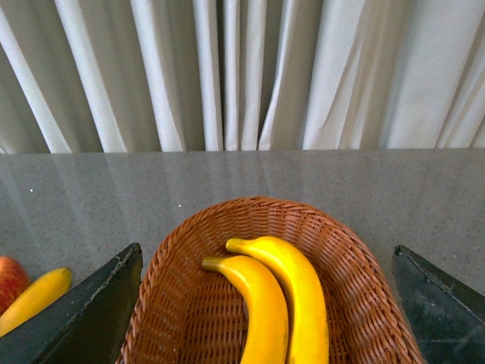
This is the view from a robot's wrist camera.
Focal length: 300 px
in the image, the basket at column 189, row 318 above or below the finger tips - below
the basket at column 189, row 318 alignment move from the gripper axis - left 6 cm / down 21 cm
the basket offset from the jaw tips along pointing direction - 13 cm
